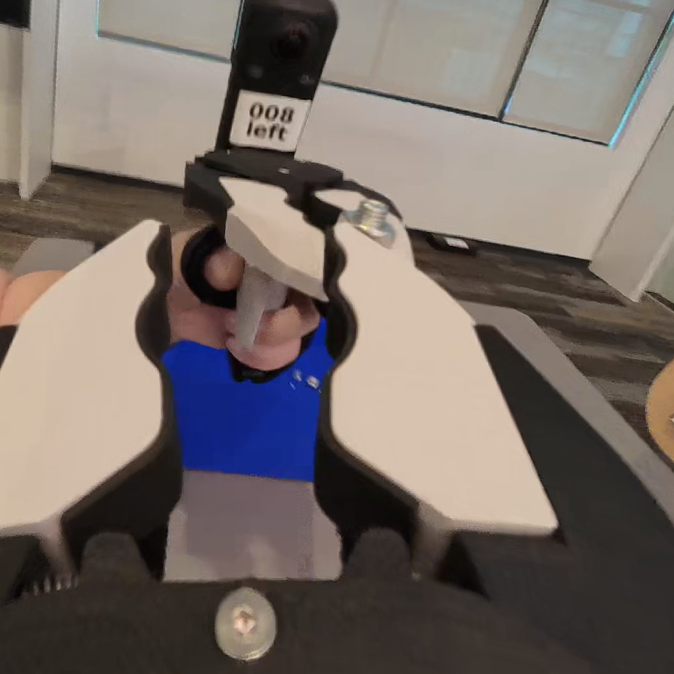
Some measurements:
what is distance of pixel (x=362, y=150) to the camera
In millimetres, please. 2906
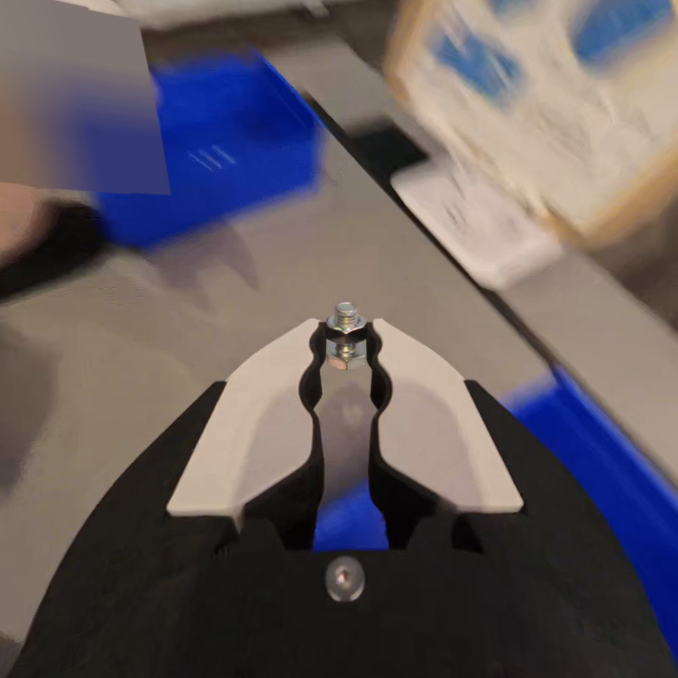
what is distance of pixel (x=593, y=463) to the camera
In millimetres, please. 289
